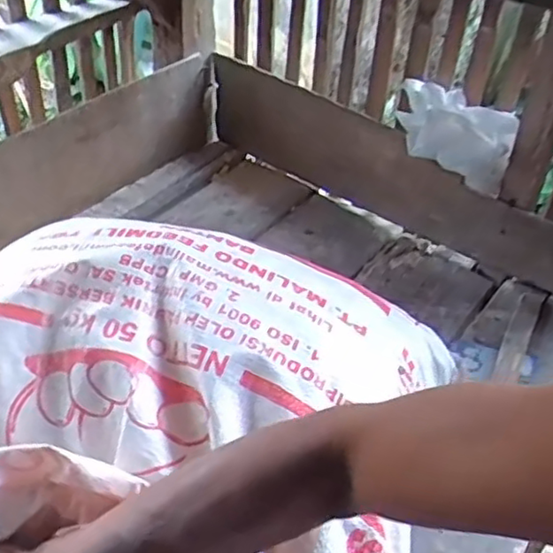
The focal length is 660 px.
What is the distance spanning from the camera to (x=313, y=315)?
585 mm

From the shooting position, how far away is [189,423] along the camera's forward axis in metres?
0.535

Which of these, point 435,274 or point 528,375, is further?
point 435,274

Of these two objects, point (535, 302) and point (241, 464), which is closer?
point (241, 464)

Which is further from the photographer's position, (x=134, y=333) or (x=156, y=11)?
(x=156, y=11)

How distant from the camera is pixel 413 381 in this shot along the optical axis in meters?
0.603

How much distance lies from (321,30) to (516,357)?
21.83 inches

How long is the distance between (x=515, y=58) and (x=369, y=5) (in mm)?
983

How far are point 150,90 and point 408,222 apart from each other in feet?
1.507

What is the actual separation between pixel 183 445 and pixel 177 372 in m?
0.064

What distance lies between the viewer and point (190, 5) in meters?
1.048

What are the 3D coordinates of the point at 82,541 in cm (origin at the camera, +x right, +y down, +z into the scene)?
(-13.0, 17.8, 44.2)

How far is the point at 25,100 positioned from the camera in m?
0.988

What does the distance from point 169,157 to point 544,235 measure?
2.087 ft

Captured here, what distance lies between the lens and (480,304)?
89.1 centimetres

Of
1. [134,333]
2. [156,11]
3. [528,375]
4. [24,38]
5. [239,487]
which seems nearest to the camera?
[239,487]

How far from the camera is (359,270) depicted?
3.159 feet

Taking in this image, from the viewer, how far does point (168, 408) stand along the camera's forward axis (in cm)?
53.8

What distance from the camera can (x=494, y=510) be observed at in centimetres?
31.8

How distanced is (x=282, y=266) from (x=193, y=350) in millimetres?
145

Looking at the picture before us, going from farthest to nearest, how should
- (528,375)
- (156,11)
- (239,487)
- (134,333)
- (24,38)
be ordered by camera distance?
(156,11), (24,38), (528,375), (134,333), (239,487)

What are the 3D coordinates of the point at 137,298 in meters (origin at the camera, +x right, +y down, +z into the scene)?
(-0.125, 0.020, 0.589)

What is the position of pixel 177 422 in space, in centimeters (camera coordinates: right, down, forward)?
(-8.1, 11.9, 53.6)
